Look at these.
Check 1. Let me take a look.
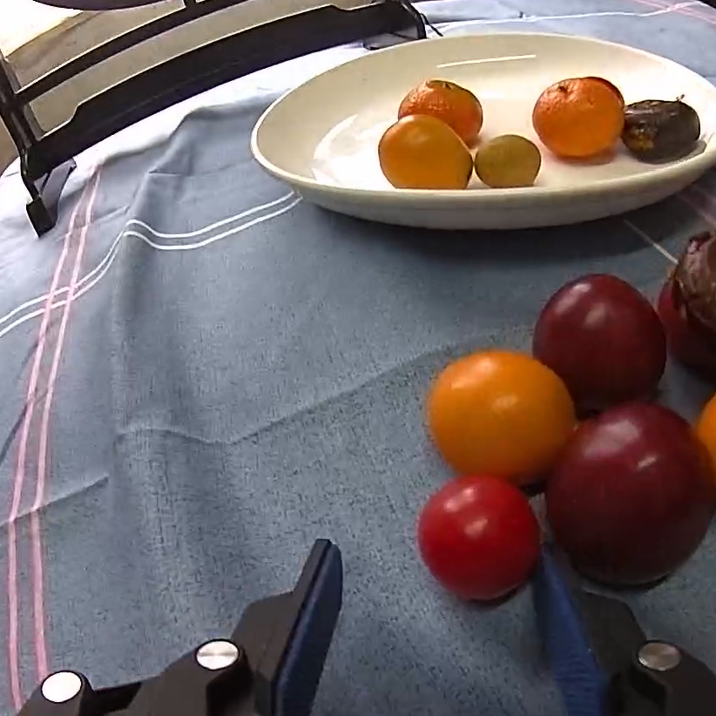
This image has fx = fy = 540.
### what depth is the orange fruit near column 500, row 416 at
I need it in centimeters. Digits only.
12.2

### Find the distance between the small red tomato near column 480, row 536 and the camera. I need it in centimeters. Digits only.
10.7

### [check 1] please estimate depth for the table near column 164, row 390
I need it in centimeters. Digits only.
16.7

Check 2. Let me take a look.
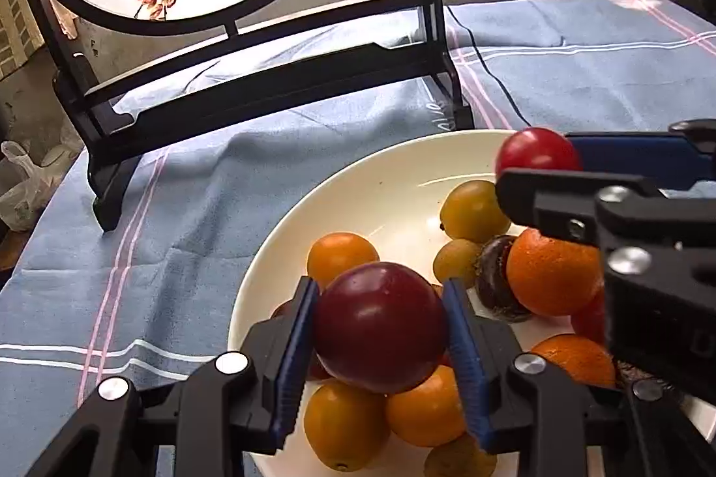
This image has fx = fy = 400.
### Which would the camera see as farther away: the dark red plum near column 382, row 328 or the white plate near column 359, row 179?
white plate

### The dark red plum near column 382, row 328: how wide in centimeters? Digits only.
3.6

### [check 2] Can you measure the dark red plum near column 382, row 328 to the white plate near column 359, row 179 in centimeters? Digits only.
16.9

